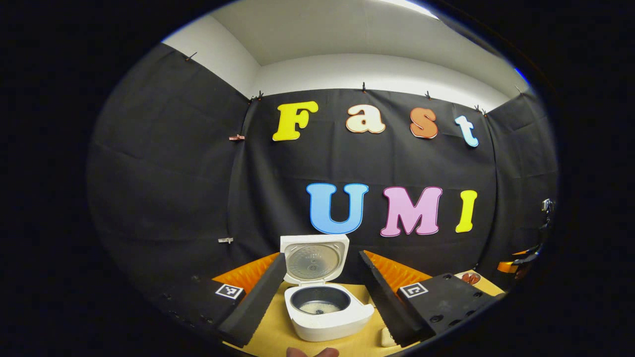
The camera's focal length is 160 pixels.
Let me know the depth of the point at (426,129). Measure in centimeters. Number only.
77.0

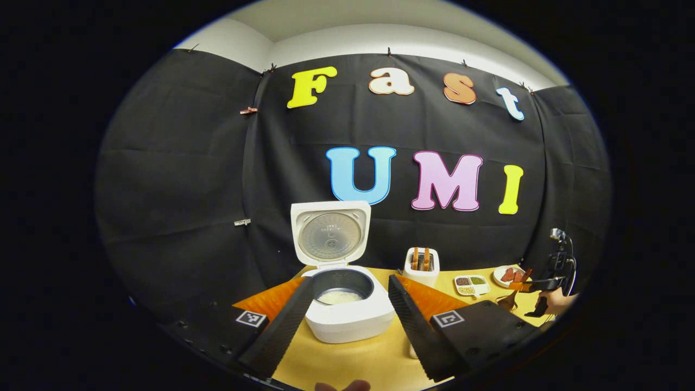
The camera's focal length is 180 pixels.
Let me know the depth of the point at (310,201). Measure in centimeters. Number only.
86.9

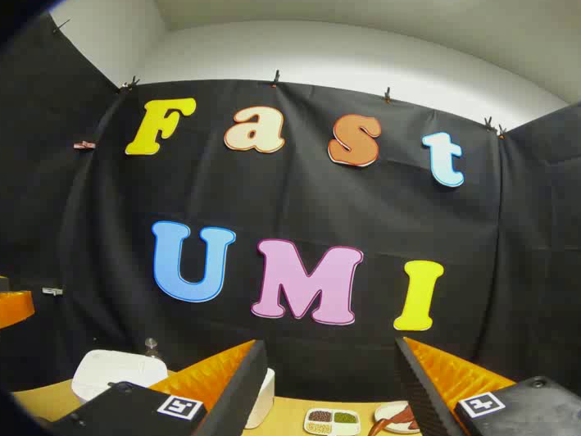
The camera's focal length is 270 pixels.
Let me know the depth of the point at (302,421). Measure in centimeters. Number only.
54.7

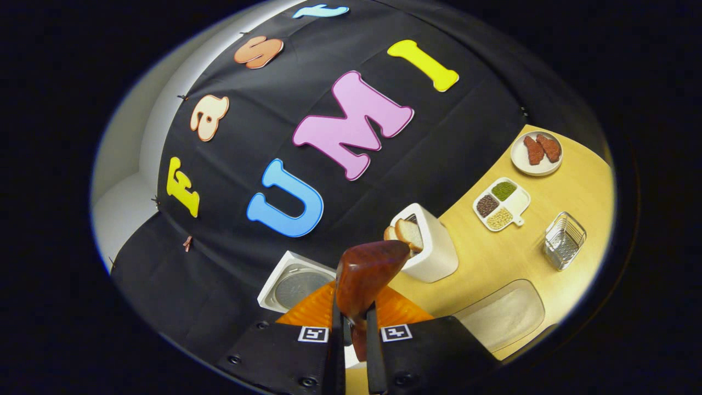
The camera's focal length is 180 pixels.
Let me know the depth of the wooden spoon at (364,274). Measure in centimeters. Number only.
7.6

